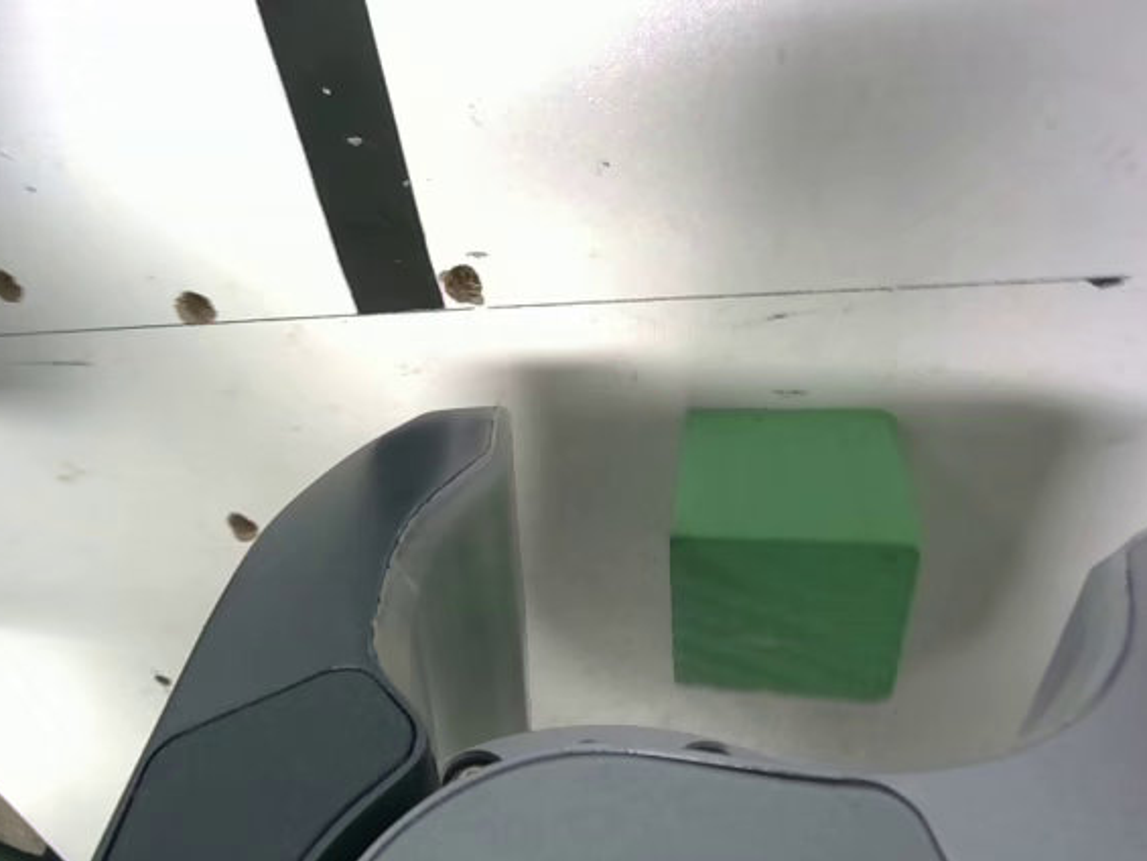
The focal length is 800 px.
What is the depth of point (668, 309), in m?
0.15
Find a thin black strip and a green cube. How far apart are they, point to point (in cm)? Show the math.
Thin black strip: at (319, 39), depth ≈ 13.6 cm
Green cube: at (794, 547), depth ≈ 12.9 cm
Offset in the image plane ≈ 11.8 cm
Depth offset = 13.6 − 12.9 = 0.7 cm
Distance = √(offset in the image plane² + depth offset²) = √(11.8² + 0.7²) = 11.8 cm
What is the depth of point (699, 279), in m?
0.15
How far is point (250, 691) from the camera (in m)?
0.07
